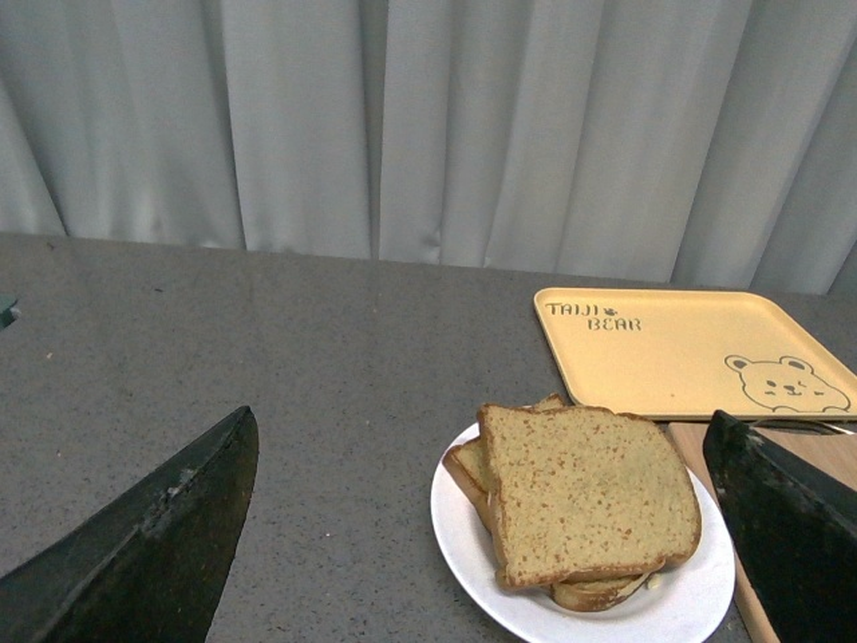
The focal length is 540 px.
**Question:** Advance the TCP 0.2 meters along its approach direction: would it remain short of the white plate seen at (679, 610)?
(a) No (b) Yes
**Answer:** (a)

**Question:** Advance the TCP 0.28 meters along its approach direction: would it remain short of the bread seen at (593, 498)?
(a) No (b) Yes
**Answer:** (a)

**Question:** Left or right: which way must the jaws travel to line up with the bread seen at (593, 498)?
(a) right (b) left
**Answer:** (a)

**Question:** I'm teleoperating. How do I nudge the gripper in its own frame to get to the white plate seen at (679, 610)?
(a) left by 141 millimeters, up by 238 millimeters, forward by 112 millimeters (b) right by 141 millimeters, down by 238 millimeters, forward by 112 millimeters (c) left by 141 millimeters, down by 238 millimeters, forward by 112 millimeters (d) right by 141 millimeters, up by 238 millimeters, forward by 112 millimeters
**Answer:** (b)

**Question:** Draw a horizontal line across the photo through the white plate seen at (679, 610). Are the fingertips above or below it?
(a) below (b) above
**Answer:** (b)

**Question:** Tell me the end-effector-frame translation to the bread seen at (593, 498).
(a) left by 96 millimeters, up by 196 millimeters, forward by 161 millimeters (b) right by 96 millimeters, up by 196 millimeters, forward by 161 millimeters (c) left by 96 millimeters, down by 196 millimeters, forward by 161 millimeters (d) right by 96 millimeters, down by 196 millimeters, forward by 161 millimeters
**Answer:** (d)

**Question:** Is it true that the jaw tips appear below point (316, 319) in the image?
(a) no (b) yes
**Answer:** (b)

